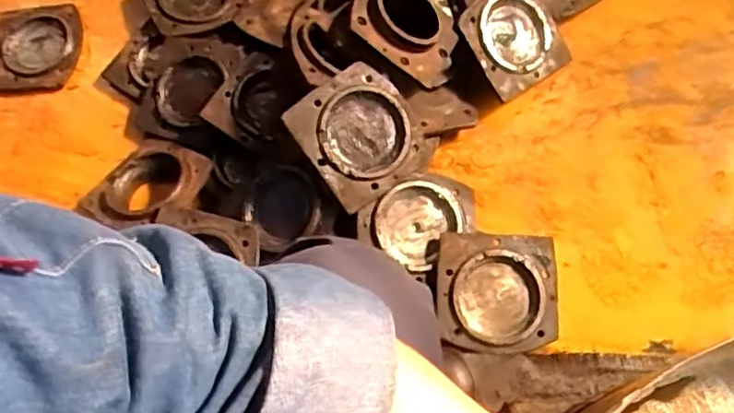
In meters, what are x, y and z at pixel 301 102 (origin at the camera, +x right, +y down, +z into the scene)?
(-0.087, -0.139, 0.873)

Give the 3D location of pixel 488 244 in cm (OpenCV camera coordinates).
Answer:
(16.0, 5.1, 86.0)

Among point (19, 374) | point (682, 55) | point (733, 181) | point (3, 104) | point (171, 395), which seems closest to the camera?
point (19, 374)

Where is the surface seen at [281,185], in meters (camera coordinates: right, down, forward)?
(-0.121, -0.029, 0.925)

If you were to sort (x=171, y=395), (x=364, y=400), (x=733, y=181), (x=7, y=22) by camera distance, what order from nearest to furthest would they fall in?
1. (x=171, y=395)
2. (x=364, y=400)
3. (x=733, y=181)
4. (x=7, y=22)

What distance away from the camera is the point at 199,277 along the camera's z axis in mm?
270

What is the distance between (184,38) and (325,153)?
50.9 centimetres

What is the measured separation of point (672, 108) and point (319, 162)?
55.7 cm

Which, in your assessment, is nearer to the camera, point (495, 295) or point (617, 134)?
point (495, 295)

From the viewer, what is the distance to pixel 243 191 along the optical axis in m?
0.963

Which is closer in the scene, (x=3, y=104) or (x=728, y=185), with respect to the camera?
(x=728, y=185)

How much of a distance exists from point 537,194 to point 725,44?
423mm

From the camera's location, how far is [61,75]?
1231mm

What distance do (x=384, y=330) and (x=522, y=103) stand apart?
77.1cm

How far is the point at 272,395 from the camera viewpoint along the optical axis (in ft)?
0.830

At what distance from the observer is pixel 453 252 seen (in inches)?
33.35

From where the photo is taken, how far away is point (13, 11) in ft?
4.615

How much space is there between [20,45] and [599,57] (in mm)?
1106

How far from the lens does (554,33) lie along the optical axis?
3.397ft

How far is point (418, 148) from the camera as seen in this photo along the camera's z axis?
0.886m

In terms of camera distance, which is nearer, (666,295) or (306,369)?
(306,369)

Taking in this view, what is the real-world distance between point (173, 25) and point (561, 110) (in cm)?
75.5

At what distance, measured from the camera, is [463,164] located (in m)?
0.986
